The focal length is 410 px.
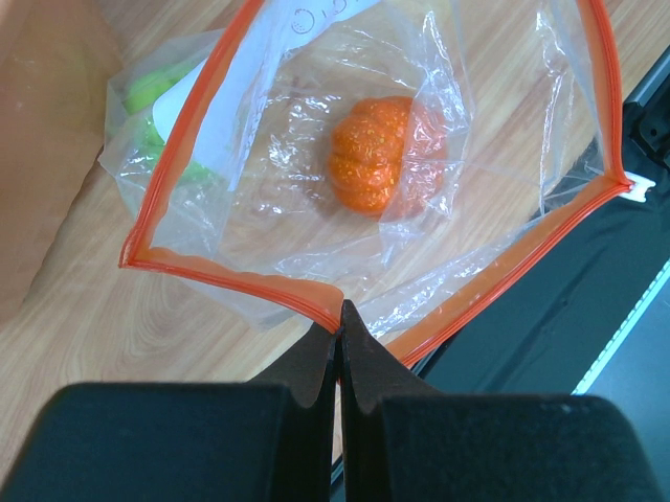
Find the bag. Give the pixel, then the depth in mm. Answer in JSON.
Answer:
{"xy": [503, 157], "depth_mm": 322}

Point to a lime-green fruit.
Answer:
[147, 99]

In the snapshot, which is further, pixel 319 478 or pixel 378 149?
pixel 378 149

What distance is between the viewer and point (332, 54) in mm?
290

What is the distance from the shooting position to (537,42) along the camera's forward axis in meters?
0.322

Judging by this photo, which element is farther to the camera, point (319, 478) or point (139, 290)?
point (139, 290)

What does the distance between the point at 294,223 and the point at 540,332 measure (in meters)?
0.219

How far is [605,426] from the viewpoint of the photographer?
31 mm

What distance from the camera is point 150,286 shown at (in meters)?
0.275

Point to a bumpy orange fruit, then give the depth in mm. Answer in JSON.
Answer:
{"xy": [369, 157], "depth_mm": 233}

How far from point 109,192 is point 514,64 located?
31.3 centimetres

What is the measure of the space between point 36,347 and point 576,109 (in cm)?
43.7

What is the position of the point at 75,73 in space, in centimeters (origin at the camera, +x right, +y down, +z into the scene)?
(-11.3, -7.7, 17.1)

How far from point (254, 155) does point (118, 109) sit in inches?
3.39

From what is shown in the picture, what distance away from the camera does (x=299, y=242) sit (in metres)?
0.294

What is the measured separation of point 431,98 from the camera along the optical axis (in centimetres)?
30.7

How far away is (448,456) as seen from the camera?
0.029 m

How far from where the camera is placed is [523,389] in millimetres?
334

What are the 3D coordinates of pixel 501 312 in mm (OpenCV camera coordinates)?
(128, 47, 327)

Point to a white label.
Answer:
(225, 115)

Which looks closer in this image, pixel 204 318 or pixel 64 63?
pixel 64 63
